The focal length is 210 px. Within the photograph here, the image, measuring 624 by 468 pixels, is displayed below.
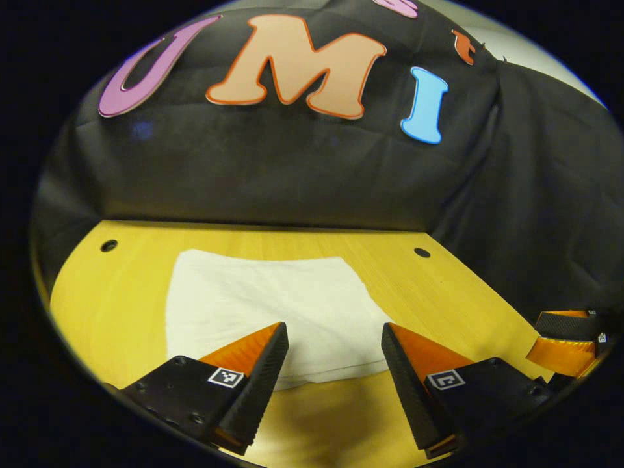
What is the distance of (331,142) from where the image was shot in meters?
0.358

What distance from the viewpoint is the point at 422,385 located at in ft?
0.192

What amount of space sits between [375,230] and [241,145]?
39.6 cm

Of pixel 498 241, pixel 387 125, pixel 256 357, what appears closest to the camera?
pixel 256 357

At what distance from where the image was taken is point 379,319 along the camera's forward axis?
26.9 cm

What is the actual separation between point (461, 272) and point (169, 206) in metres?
0.728

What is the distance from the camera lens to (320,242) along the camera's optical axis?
44.9cm

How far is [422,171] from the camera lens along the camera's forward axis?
421 mm

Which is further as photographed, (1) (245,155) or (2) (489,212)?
(2) (489,212)

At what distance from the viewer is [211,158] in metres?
0.343

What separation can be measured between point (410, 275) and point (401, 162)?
11.02 inches

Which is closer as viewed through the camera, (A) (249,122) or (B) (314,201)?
(A) (249,122)

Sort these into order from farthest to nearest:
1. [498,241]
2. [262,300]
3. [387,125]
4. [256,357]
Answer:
[498,241] > [387,125] > [262,300] > [256,357]

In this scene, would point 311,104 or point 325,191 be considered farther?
point 325,191

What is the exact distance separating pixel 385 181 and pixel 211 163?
36.6 centimetres

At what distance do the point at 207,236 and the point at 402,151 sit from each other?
46.2 centimetres

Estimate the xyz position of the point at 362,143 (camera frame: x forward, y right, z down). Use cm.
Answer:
(35.8, 9.2, -20.0)

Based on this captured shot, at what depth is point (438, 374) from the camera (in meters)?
0.059

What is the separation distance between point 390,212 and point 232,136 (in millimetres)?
400

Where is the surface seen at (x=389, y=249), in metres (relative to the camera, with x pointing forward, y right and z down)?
(0.463, 0.182, 0.043)

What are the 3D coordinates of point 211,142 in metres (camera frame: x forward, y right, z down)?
(0.321, -0.193, -0.190)

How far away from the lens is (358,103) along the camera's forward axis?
307 mm

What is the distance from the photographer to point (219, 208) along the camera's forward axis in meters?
0.416
